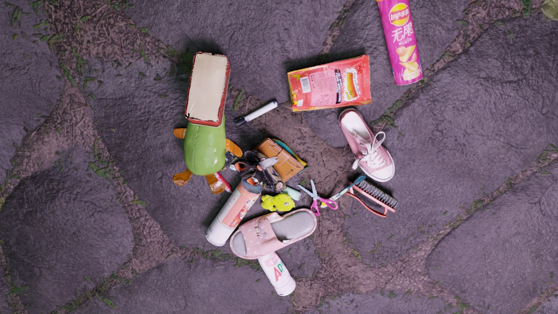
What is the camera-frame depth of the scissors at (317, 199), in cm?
116.1
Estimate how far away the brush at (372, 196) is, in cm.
113.4
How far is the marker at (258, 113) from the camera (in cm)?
106.5
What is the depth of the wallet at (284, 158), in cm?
109.8
